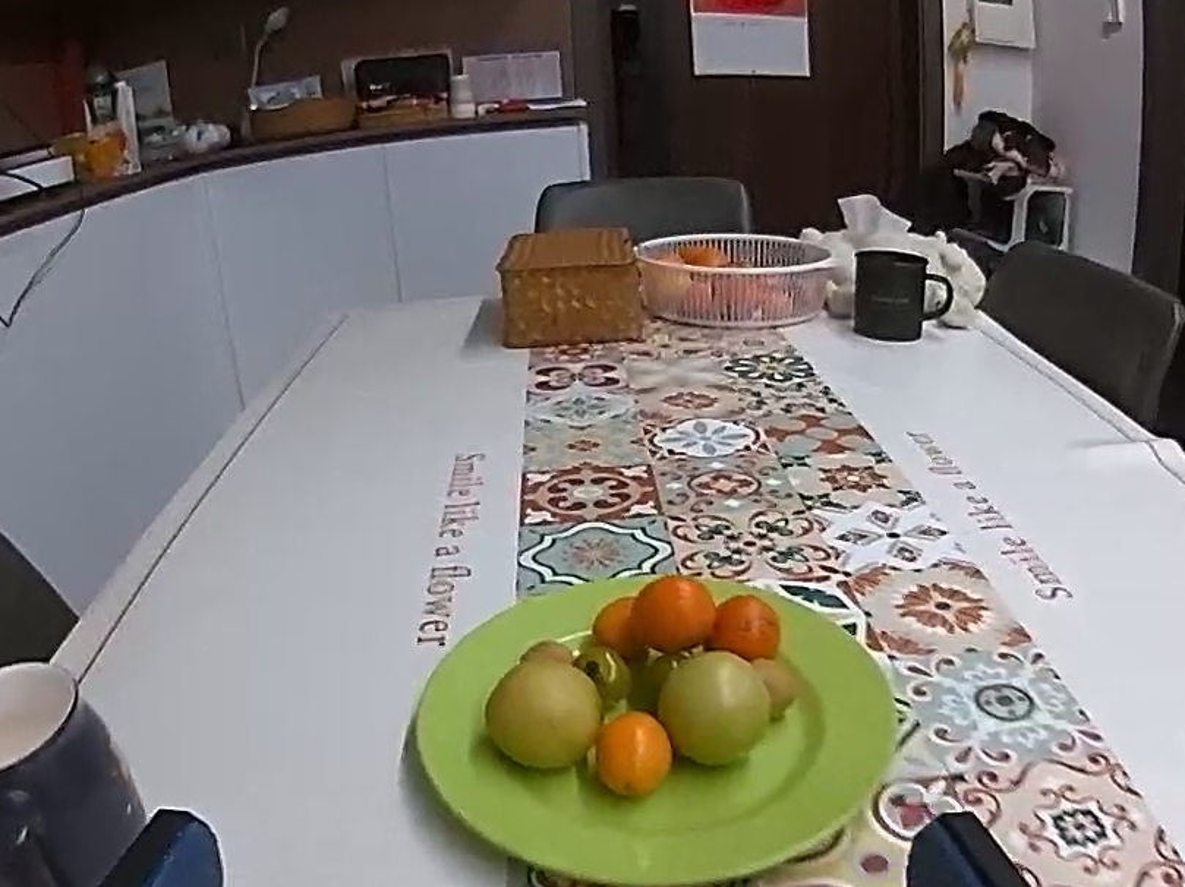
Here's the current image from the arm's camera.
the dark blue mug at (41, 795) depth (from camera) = 30.0 centimeters.
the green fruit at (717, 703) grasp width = 4.6 centimeters.
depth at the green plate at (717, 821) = 35.8 centimeters.
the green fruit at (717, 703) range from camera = 37.0 centimeters.
